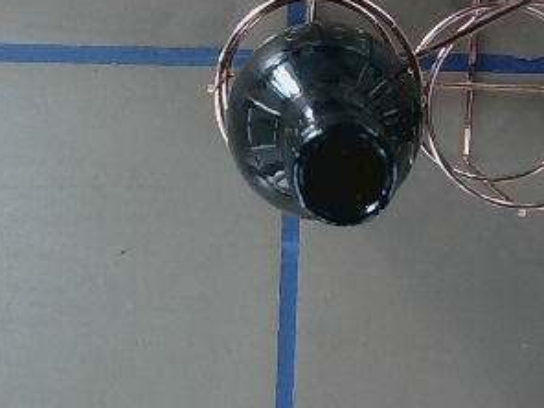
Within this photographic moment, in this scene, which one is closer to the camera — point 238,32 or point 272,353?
point 238,32

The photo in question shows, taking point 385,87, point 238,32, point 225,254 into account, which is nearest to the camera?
point 385,87

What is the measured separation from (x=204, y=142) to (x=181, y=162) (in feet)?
0.057

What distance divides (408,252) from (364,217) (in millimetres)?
272

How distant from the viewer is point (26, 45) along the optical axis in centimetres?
45.4

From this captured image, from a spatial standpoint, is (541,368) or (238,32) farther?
(541,368)

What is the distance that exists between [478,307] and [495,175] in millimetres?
76

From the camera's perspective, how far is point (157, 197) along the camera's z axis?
471 mm

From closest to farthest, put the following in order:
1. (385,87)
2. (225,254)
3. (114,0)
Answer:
(385,87)
(114,0)
(225,254)

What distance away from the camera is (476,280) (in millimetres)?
476

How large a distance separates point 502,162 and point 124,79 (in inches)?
8.28

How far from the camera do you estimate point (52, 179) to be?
1.544 feet

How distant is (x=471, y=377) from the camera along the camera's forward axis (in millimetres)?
489

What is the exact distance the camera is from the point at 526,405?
1.614 feet

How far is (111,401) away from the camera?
49.9cm

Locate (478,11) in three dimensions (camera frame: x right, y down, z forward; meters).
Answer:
(0.109, -0.101, 0.439)

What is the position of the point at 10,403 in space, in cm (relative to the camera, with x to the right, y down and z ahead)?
(-14.9, 11.3, 50.1)

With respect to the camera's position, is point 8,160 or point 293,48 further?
point 8,160

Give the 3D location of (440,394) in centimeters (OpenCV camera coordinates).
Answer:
(9.6, 10.7, 49.2)

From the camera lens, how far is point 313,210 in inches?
8.20

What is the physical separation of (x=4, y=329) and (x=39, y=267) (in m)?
0.042

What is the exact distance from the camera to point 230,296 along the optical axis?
0.483 meters

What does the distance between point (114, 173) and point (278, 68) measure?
19.7 cm
